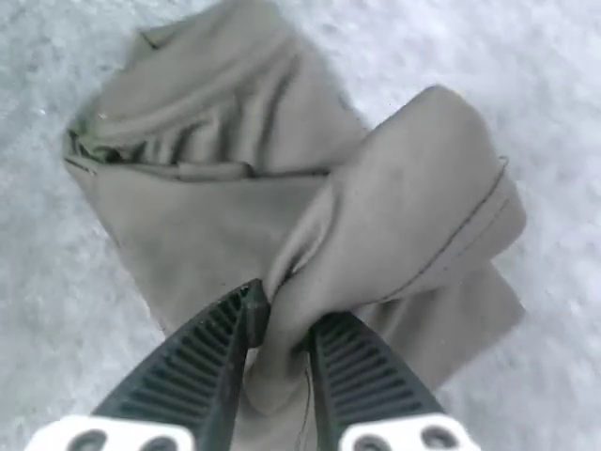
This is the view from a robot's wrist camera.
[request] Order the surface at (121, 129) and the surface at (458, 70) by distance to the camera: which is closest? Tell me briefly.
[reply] the surface at (121, 129)
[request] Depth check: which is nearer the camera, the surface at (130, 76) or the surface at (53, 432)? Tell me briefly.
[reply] The surface at (53, 432) is closest.
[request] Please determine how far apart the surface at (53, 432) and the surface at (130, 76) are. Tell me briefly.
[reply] Around 129 mm, point to point.
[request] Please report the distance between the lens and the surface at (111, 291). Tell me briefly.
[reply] It's roughly 179 mm from the lens.
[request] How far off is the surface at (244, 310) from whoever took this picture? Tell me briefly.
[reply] 116 mm.
